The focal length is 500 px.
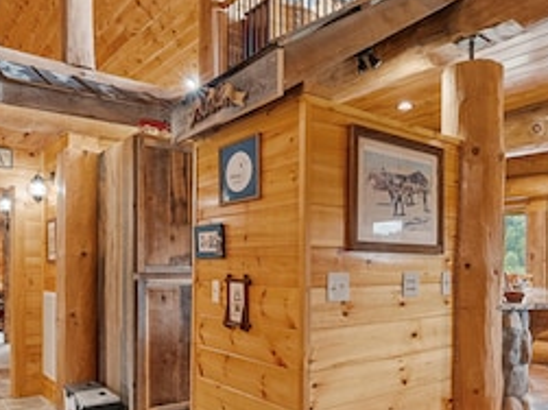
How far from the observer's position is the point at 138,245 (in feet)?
13.5

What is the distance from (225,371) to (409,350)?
3.12 feet

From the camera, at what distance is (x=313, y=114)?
216 cm

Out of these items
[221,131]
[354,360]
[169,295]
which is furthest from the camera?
[169,295]

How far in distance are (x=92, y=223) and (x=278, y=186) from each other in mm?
3012

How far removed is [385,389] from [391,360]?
14 centimetres

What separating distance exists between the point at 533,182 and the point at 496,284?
439 cm

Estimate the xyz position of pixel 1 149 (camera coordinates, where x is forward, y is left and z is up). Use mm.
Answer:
(5318, 2654, 484)

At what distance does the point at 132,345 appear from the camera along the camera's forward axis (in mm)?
4032

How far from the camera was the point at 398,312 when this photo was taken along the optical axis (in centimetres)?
237

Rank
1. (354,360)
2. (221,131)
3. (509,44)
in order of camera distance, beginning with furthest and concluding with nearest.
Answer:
(509,44) → (221,131) → (354,360)

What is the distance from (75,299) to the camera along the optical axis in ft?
14.9

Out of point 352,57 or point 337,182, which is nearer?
point 337,182

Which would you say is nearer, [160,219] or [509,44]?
[509,44]

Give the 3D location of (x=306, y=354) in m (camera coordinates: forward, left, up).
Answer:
(2.02, -0.15, -0.64)

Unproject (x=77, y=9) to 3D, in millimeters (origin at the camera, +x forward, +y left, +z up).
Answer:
(4714, 1639, 1616)

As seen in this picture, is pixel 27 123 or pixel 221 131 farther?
pixel 27 123

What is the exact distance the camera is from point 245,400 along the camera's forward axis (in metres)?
2.33

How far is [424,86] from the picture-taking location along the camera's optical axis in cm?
472

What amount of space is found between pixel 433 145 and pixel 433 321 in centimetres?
94

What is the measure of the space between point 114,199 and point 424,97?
10.3 ft

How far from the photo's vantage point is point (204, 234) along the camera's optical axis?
272 centimetres

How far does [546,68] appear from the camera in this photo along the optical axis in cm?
382
